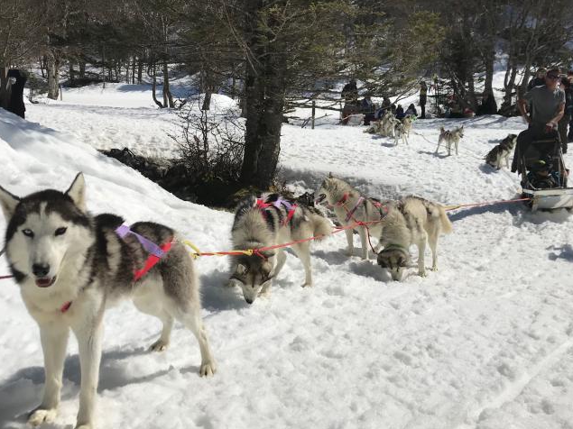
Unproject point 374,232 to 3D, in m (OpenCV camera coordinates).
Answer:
(1.15, 0.24, 5.86)

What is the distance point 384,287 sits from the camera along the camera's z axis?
4825mm

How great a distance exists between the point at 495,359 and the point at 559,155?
18.6ft

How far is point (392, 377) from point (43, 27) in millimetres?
15121

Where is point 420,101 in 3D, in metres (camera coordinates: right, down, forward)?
(6.48, -5.46, 21.55)

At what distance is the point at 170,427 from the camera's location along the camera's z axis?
7.41ft

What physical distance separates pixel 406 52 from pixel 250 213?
13.9 feet

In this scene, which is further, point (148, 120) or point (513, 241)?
point (148, 120)

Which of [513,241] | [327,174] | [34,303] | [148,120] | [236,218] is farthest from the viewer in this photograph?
[148,120]

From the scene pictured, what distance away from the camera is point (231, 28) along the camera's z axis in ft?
20.1

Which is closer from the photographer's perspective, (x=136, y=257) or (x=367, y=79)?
(x=136, y=257)

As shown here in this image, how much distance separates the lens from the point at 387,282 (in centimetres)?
503

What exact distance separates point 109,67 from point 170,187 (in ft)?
11.6

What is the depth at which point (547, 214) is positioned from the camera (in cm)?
740

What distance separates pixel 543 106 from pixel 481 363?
583 cm

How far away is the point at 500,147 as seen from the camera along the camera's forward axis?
998cm

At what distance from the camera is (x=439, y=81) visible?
23.1 metres

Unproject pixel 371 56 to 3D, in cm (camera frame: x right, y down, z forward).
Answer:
(134, -250, 705)

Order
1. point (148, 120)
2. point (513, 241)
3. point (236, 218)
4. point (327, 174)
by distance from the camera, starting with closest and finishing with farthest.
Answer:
1. point (236, 218)
2. point (513, 241)
3. point (327, 174)
4. point (148, 120)

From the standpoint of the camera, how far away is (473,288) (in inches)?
190

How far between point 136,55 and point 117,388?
6528mm

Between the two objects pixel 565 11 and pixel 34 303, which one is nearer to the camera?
pixel 34 303

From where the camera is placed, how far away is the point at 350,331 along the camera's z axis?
3569mm
